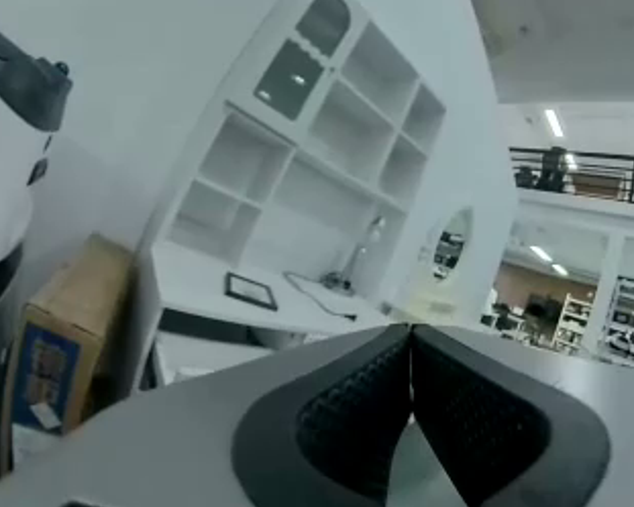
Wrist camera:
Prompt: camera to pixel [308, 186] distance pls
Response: 1.42m

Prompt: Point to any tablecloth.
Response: not in view

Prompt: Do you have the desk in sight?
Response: yes

